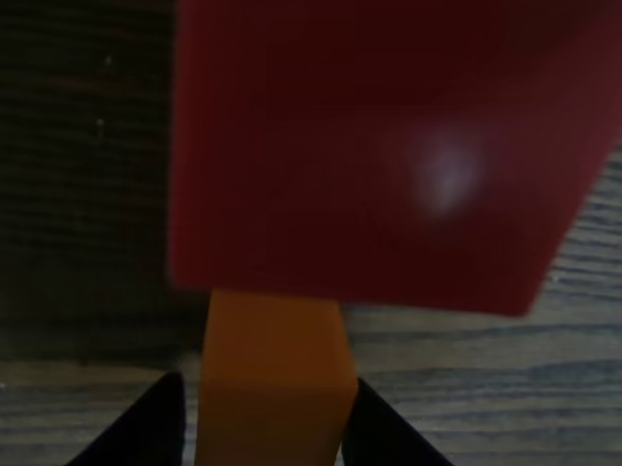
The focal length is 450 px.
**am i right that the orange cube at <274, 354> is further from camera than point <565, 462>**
No.

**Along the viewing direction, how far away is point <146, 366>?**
Approximately 10.0 cm.

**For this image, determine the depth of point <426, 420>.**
Approximately 11.9 cm.

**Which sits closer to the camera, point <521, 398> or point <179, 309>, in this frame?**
Point <179, 309>.

